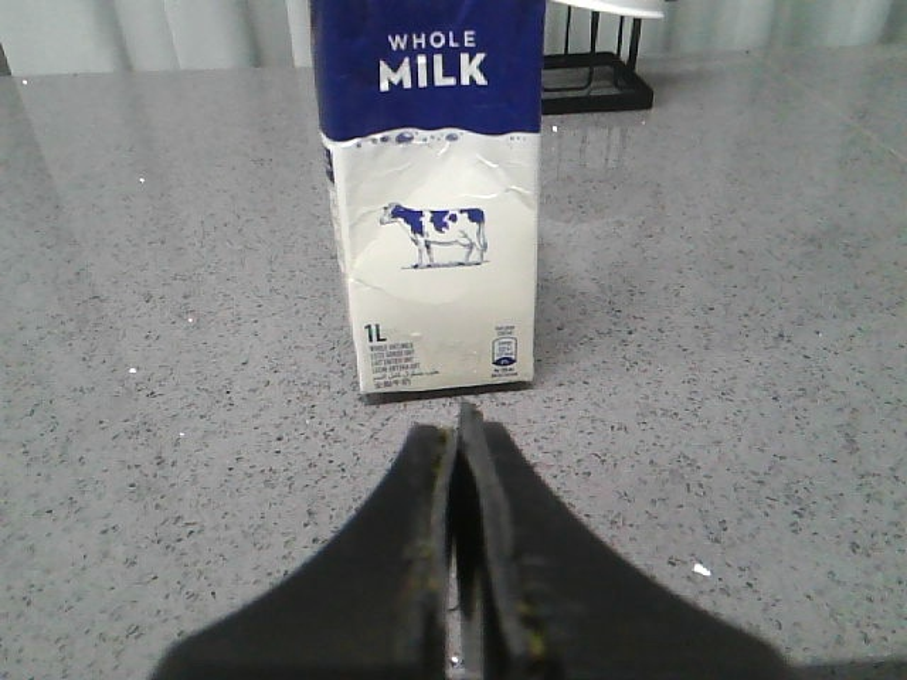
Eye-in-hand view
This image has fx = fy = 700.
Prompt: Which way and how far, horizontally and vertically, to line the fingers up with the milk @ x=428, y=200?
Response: left: 0.7 centimeters; up: 2.2 centimeters

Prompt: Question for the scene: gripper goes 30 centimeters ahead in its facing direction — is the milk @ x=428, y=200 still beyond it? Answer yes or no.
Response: no

